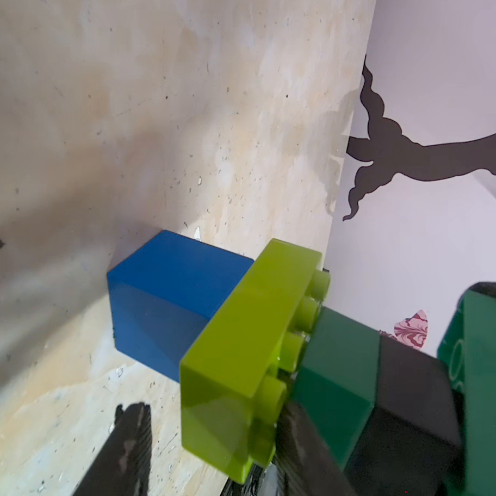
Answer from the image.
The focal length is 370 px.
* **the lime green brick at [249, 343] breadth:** 2.7 cm
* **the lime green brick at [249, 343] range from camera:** 9.3 cm
